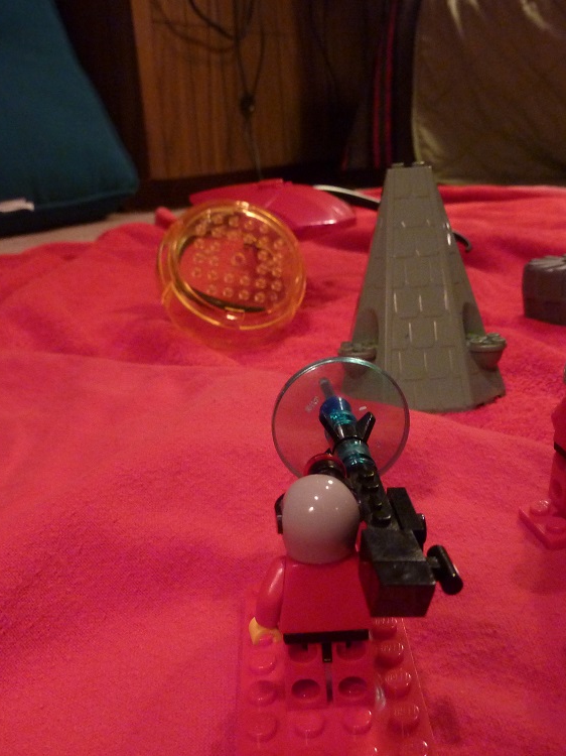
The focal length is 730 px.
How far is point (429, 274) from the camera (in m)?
0.254
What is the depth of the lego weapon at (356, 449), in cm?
18.9
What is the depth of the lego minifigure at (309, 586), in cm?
12.5
